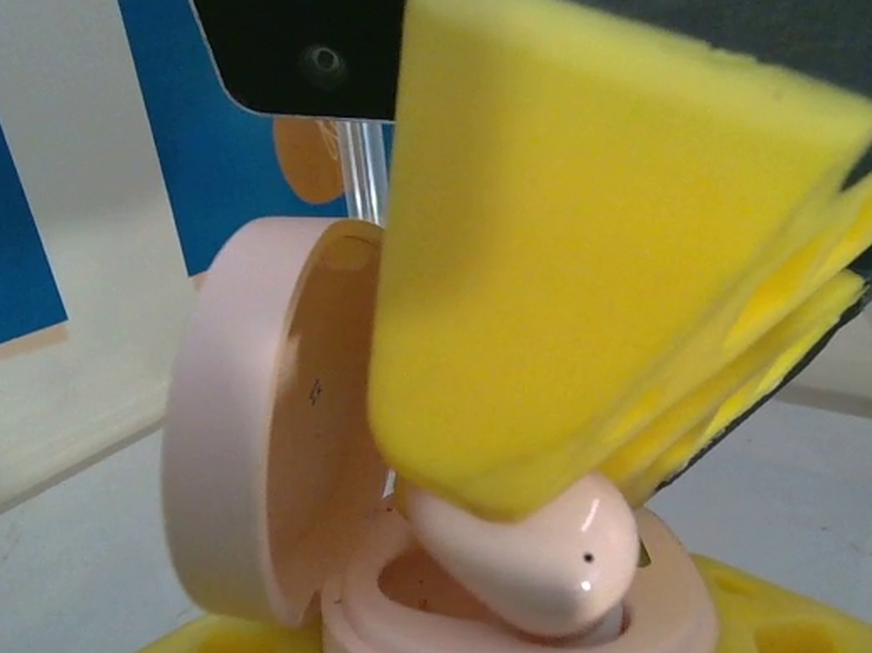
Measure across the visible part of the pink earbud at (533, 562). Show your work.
Real size: about 1.7 cm
Edge pixels: (442, 568), (640, 557)
Apparent size = sqrt((640 - 442)^2 + (568 - 557)^2) = 198 px
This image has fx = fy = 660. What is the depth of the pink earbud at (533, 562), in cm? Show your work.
Depth = focal length * real size / apparent size = 660 * 1.7 / 198 = 5.7 cm
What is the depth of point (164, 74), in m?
0.62
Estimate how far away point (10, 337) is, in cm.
54.4
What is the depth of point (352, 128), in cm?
83.9
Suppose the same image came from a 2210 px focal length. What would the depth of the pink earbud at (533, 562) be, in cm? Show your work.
Depth = focal length * real size / apparent size = 2210 * 1.7 / 198 = 19.0 cm
